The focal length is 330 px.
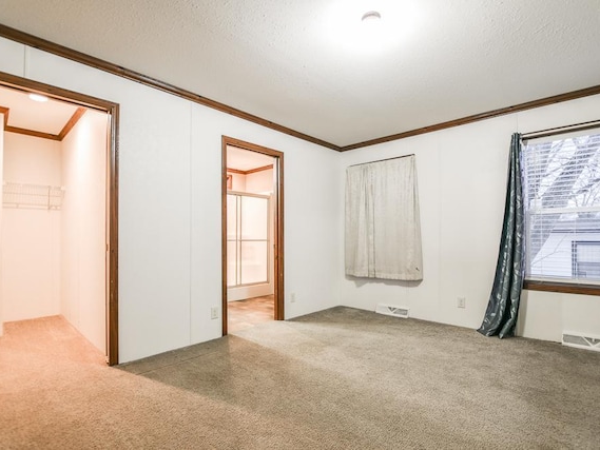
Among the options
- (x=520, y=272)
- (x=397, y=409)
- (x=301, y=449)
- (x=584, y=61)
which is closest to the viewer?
(x=301, y=449)

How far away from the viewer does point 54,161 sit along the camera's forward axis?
178 inches

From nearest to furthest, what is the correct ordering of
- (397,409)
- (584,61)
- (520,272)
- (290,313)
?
1. (397,409)
2. (584,61)
3. (520,272)
4. (290,313)

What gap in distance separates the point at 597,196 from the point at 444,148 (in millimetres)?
1519

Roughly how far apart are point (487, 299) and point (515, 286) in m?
0.40

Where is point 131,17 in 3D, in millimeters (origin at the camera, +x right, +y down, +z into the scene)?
(-1053, -1297, 2064)

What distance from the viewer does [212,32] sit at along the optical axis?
2212 millimetres

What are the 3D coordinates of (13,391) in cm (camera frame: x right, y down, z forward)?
(-190, 110, 219)

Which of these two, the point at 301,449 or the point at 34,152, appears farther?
the point at 34,152

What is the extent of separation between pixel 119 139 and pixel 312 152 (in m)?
2.55

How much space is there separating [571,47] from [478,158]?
1.43 metres

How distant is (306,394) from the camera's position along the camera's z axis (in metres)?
2.15

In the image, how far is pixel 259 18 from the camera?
207cm

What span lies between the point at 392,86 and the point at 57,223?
14.9 feet

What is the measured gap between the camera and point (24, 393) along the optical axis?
2166 millimetres

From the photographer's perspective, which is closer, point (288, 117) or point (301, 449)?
point (301, 449)

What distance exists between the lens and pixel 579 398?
6.84ft

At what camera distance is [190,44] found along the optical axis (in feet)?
7.72

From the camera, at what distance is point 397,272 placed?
426 centimetres

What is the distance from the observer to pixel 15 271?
13.6 ft

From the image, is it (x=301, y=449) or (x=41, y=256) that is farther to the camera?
(x=41, y=256)

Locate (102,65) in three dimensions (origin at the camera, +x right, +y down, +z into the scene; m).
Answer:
(-1.53, -1.23, 2.56)

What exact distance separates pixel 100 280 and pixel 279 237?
1921 mm
